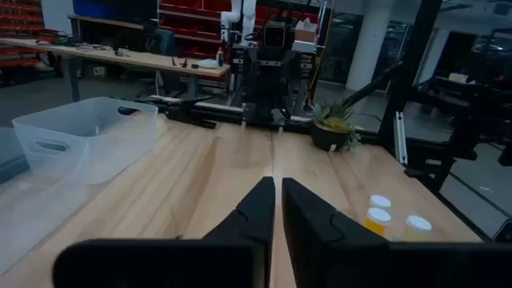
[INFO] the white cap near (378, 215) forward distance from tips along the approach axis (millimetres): 175
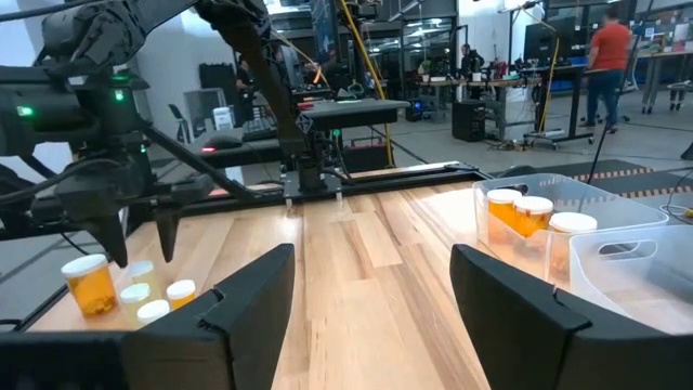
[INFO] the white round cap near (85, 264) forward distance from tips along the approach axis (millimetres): 262
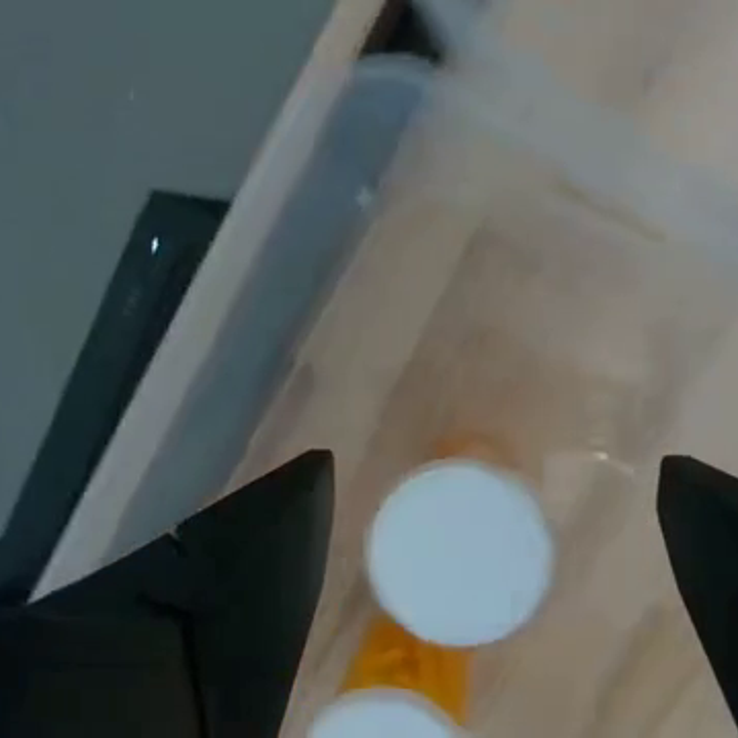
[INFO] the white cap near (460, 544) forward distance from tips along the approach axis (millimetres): 32
